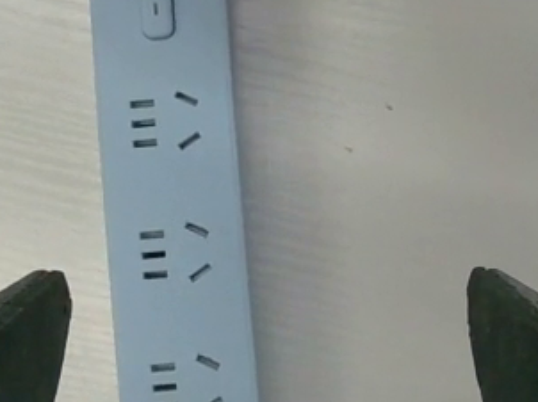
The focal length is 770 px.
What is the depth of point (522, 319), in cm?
11.5
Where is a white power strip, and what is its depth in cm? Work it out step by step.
Pixel: (179, 281)
Edges: (110, 261), (245, 250)
Size in pixels = √((245 − 110)² + (261 − 250)²) = 135 px
True size ≈ 4.3 cm
Distance = focal length × true size / size in pixels = 770 × 4.3 / 135 = 24.5 cm
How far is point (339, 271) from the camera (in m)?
0.271
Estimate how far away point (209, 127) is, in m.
0.246
